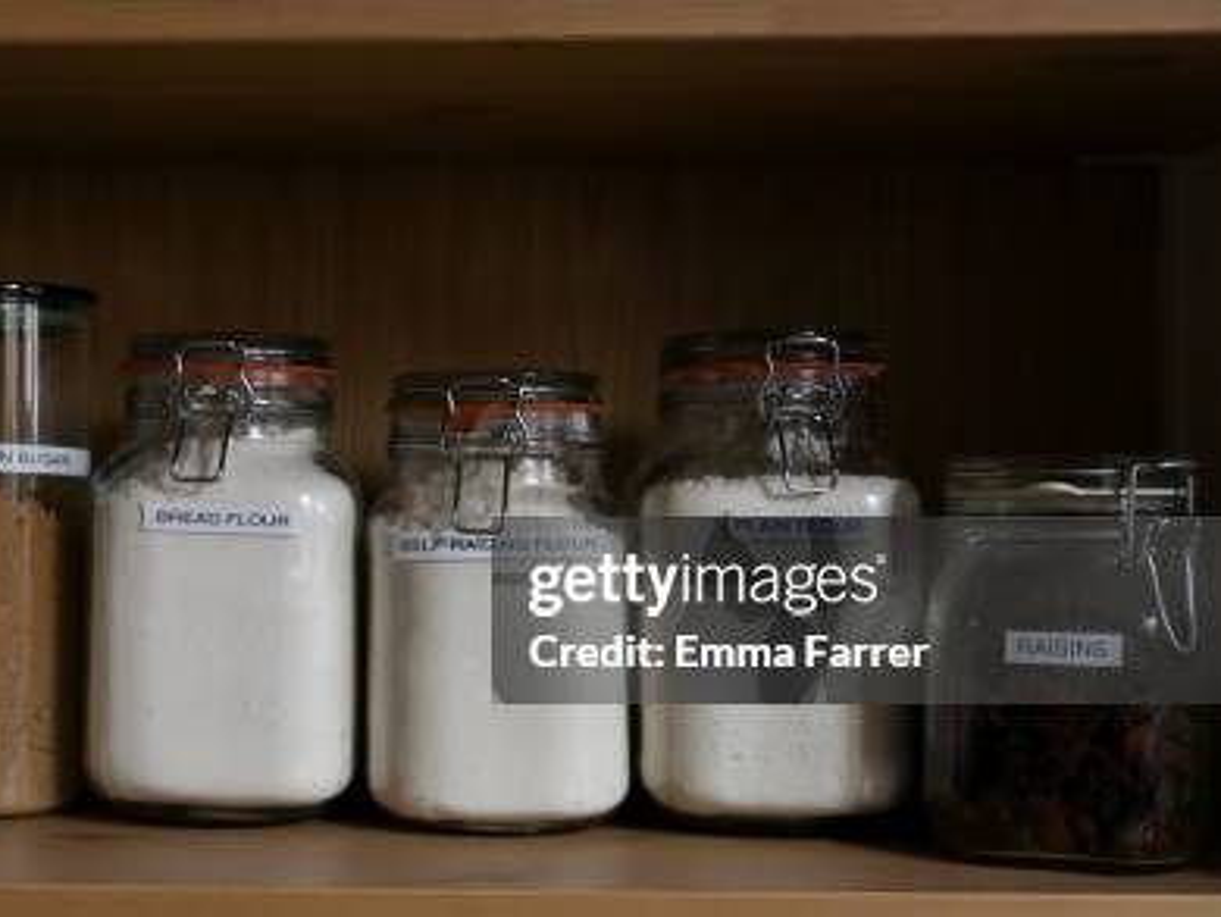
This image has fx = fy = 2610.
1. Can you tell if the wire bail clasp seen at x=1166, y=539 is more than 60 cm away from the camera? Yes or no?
Yes
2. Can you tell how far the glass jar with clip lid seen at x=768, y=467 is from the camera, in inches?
44 in
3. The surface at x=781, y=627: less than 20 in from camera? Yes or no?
No
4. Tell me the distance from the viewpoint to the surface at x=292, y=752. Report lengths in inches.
44 in
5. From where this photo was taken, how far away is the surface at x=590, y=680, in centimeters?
112 cm
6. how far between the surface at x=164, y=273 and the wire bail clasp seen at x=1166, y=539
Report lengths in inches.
20 in
